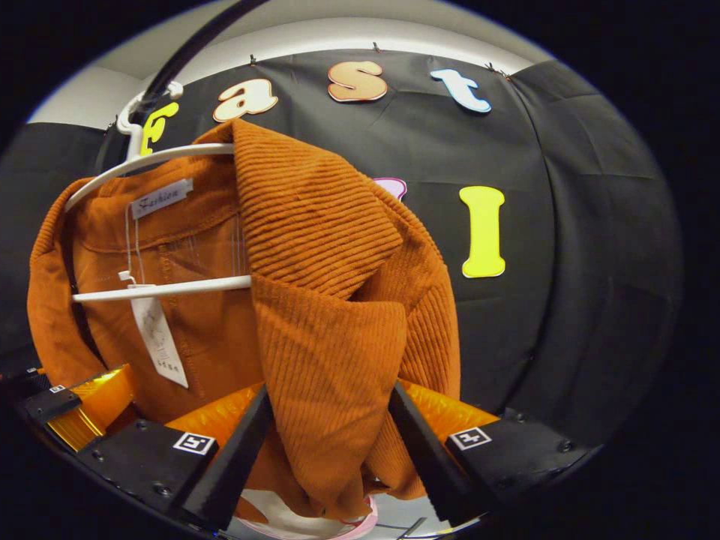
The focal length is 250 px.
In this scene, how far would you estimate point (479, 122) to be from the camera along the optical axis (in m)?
0.584

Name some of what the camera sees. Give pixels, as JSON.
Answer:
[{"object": "laundry hamper", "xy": [295, 517]}]

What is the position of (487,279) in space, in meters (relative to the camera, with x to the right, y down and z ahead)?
(0.384, 0.028, 0.642)

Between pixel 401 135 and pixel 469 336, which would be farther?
pixel 469 336

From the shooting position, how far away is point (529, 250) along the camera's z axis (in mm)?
635

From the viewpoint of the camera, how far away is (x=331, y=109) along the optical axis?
572 millimetres

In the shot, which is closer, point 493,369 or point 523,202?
point 523,202

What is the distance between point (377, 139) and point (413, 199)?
22.7cm

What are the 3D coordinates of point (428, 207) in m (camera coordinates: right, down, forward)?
(0.190, -0.191, 0.612)

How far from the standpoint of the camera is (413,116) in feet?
1.908

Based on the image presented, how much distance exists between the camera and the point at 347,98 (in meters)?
0.569

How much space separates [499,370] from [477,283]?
430mm

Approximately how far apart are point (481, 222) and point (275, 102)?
765mm

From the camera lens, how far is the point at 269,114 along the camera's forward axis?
563 mm

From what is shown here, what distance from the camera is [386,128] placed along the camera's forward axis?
0.586 m

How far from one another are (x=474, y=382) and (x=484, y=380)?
4.7cm

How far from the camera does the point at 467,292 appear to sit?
645 mm
